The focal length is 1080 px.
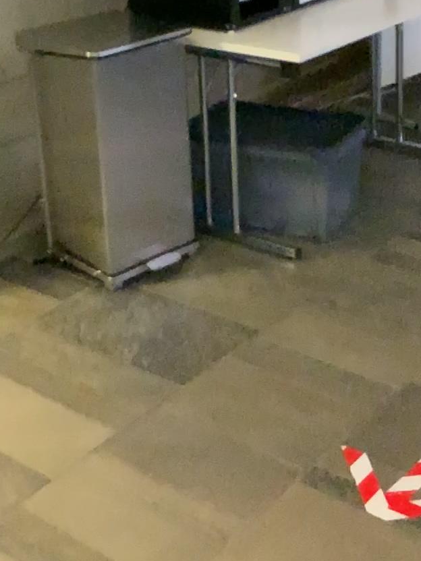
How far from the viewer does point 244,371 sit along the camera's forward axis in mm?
2922

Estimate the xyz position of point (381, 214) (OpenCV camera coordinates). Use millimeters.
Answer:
(598, -230, 3805)

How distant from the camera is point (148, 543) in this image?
92.2 inches

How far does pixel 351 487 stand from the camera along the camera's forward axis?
2.47 metres

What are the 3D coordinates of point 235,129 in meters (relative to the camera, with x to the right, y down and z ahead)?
(0.08, -0.51, 3.65)

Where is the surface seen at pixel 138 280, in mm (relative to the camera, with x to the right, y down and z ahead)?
(-223, -1, 3393)

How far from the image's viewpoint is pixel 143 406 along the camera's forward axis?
2.79 m

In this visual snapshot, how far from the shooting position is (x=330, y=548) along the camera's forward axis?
7.56 ft

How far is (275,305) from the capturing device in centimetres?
324

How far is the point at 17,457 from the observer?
8.61ft

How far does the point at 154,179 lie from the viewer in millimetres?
3447

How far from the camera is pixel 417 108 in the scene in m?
4.77
